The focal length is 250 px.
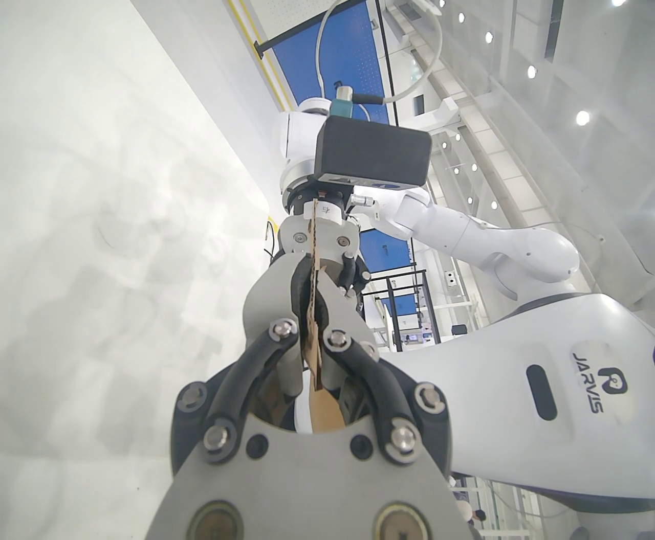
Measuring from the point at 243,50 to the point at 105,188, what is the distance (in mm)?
2617

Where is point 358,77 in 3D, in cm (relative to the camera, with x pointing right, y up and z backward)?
(48.2, 206.7, -248.6)

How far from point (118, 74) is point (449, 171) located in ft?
21.33

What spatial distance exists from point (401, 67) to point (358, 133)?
18.812 ft

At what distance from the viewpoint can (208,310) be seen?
386 mm

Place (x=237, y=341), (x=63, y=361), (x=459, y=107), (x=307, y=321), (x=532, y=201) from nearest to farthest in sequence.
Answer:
(x=307, y=321), (x=63, y=361), (x=237, y=341), (x=532, y=201), (x=459, y=107)

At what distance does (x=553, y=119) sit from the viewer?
3.48 m

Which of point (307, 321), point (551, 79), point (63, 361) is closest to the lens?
point (307, 321)

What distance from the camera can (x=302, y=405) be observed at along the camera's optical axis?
550 millimetres

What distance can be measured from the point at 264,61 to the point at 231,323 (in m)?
3.03

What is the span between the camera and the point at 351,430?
0.06 metres

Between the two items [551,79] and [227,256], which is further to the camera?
[551,79]

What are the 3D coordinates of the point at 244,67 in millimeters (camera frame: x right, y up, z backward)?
(-585, 1781, -2015)

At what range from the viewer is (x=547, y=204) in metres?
4.03

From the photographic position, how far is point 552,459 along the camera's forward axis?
27.3 cm

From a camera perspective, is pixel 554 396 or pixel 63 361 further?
pixel 554 396

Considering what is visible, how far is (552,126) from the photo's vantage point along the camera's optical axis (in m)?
3.55

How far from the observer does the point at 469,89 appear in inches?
195.49

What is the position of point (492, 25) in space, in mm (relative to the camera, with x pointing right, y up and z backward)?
(3178, 4433, -3859)

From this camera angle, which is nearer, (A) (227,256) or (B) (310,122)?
(B) (310,122)

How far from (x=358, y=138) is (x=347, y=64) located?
10.052ft

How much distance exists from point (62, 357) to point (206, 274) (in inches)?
8.49

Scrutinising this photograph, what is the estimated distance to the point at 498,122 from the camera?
4569 millimetres
